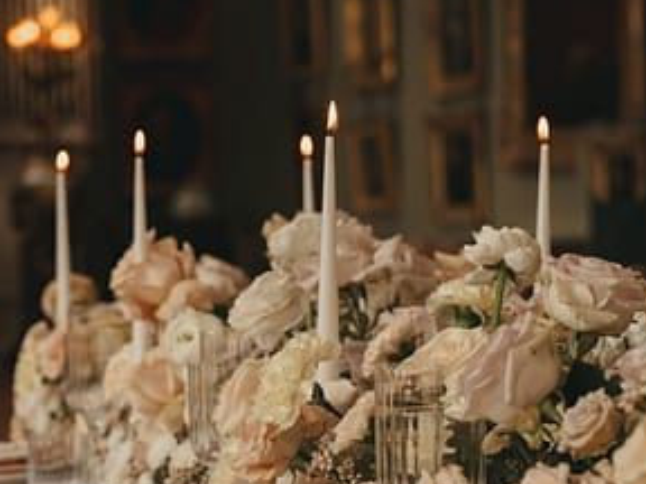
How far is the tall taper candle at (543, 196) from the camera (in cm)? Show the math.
Endpoints: (543, 115), (543, 258)
Physical size ≈ 16.6 cm
Size in the image = 258 − 115 = 143 px
Focal length ≈ 2250 px
Depth = focal length × physical size ÷ size in the image = 2250 × 16.6 ÷ 143 = 261.2 cm
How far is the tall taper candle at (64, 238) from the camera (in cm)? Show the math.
Endpoints: (63, 148), (63, 330)
Physical size ≈ 29.0 cm
Size in the image = 330 − 148 = 182 px
Depth = focal length × physical size ÷ size in the image = 2250 × 29.0 ÷ 182 = 358.5 cm
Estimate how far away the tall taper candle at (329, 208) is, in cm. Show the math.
Endpoints: (329, 102), (329, 347)
Physical size ≈ 28.0 cm
Size in the image = 347 − 102 = 245 px
Depth = focal length × physical size ÷ size in the image = 2250 × 28.0 ÷ 245 = 257.1 cm
